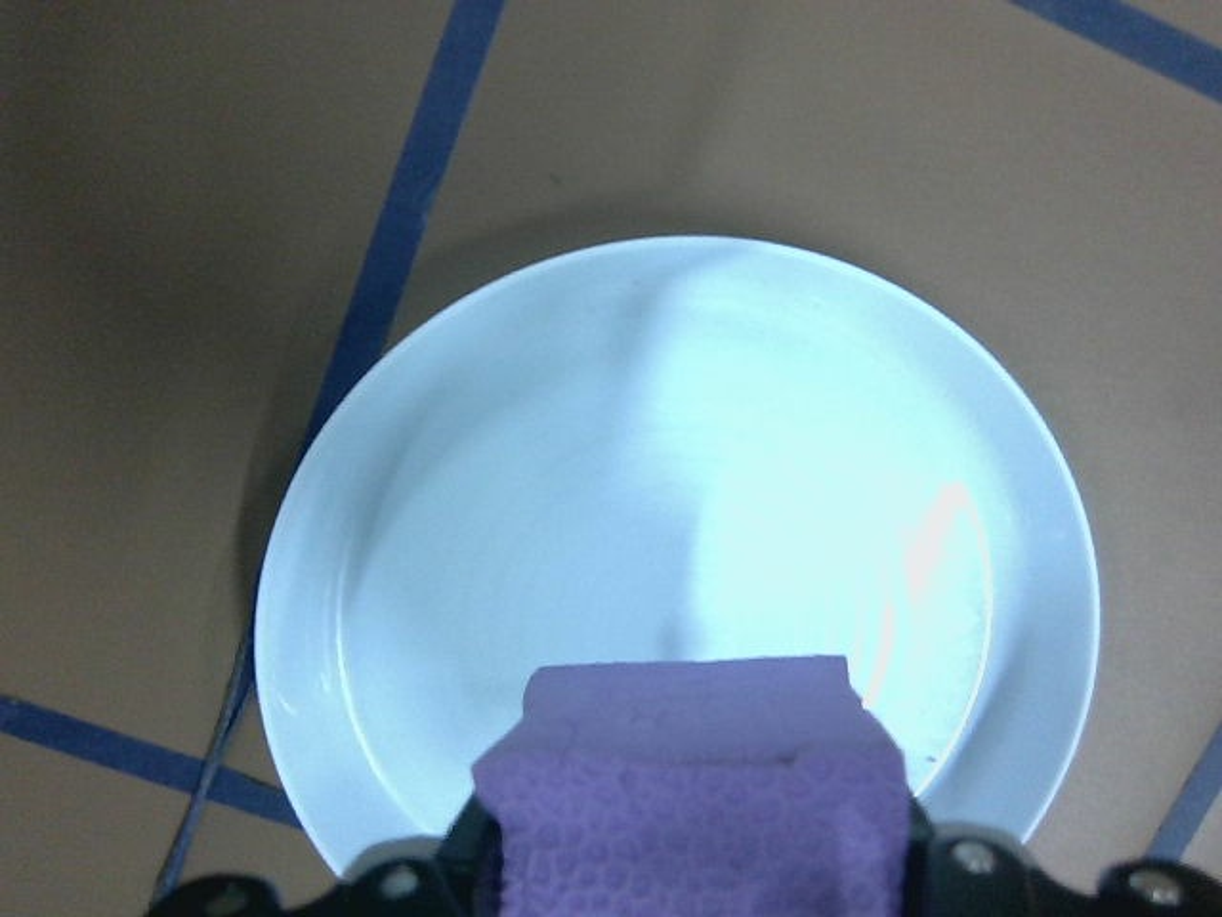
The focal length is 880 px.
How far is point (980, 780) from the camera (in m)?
0.134
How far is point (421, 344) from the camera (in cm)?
20.1
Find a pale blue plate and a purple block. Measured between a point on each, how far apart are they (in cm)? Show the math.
Pale blue plate: at (669, 497), depth ≈ 21.7 cm
Purple block: at (688, 805), depth ≈ 12.0 cm
Difference across the image ≈ 3.8 cm
Depth difference = 21.7 - 12.0 = 9.7 cm
Distance = √(difference across the image² + depth difference²) = √(3.8² + 9.7²) = 10.4 cm
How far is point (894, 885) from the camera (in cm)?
12.0
